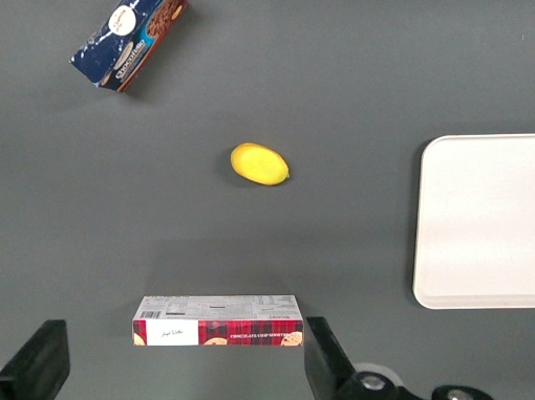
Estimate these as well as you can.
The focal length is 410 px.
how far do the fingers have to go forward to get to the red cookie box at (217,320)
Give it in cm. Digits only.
36.1

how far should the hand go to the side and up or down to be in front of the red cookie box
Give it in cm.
right 2.1; down 18.8

